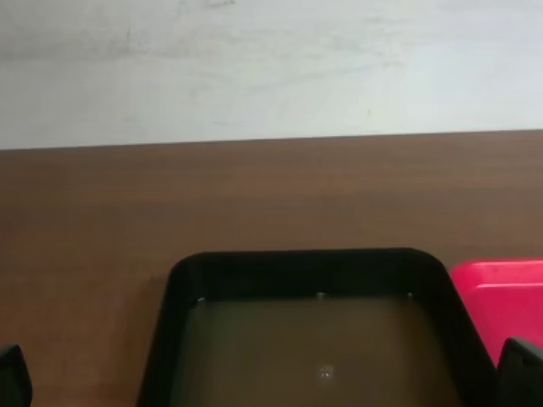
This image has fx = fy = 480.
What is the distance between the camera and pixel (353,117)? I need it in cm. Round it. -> It's roughly 63 centimeters from the lens.
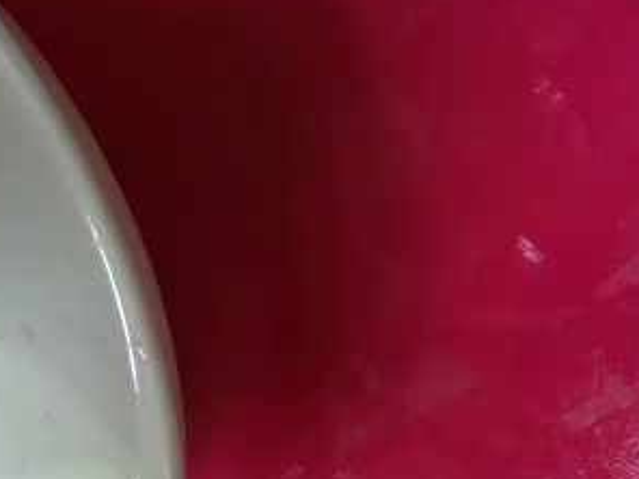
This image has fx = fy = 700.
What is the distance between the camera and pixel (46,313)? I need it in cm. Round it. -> It's roughly 10 centimeters from the lens.
